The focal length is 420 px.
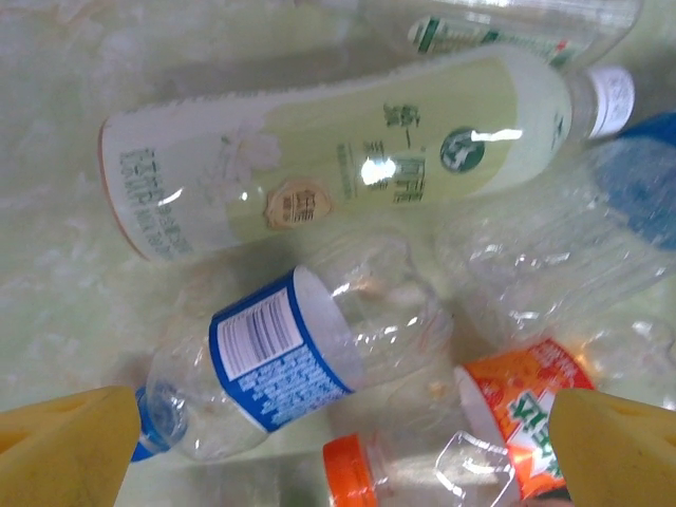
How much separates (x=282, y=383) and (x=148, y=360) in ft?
0.316

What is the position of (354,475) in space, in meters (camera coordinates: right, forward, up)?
(0.007, 0.175, -0.095)

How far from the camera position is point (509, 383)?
16.7 cm

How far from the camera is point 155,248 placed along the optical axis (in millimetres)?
160

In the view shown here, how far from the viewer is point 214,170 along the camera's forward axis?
0.151m

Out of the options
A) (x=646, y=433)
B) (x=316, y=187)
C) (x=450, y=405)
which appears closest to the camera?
(x=646, y=433)

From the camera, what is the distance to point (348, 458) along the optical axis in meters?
0.178

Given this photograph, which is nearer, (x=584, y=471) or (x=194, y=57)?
(x=584, y=471)

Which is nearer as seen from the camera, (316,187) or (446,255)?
(316,187)

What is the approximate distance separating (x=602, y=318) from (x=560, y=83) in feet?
0.407

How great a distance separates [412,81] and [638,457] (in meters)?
0.134

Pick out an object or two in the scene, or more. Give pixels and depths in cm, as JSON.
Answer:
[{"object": "larger pale green bottle", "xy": [338, 148], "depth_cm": 15.5}, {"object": "crushed blue-labelled bottle", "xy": [281, 359], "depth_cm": 15.2}, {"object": "orange cap", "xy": [355, 470], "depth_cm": 17.6}, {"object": "orange-labelled bottle", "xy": [519, 406], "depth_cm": 16.2}]

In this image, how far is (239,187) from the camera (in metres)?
0.153

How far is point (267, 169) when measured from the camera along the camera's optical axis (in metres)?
0.153

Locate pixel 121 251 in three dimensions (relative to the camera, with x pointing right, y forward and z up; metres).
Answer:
(-0.111, 0.213, 0.001)

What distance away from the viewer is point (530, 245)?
215mm

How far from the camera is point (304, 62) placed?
0.707 ft
